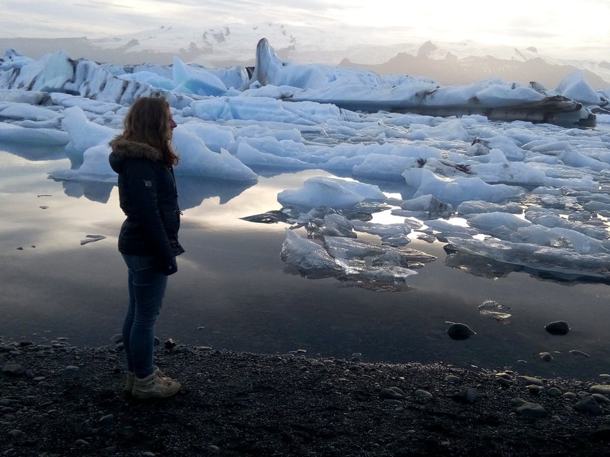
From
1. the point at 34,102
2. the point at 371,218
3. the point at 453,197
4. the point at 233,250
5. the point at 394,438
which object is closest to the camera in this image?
the point at 394,438

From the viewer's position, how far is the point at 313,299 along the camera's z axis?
12.1 feet

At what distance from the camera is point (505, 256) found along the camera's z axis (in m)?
4.73

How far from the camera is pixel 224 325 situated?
127 inches

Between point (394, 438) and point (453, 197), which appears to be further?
point (453, 197)

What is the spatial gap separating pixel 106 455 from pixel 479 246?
3.73 m

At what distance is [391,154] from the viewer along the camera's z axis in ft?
32.2

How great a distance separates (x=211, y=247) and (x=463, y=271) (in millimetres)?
1988

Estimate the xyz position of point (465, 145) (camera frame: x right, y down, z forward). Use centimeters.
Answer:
(372, -193, 1348)

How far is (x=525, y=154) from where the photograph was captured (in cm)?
1229

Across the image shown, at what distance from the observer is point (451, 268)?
4.42 meters

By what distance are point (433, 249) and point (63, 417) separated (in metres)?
3.42

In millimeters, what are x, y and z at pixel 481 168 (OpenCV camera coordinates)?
(2811, -953, 9266)

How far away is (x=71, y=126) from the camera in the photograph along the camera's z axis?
10172mm

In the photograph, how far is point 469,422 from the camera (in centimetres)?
232

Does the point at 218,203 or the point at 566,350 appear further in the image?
the point at 218,203

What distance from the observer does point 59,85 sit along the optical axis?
69.2ft

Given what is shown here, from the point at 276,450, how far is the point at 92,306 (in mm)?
1805

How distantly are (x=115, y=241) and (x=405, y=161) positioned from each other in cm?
546

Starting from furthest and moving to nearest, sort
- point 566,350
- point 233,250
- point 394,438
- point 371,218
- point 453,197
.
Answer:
point 453,197
point 371,218
point 233,250
point 566,350
point 394,438

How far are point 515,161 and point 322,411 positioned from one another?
1062 cm

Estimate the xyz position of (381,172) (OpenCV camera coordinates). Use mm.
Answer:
(1198, -879, 9070)

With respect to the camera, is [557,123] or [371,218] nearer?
[371,218]
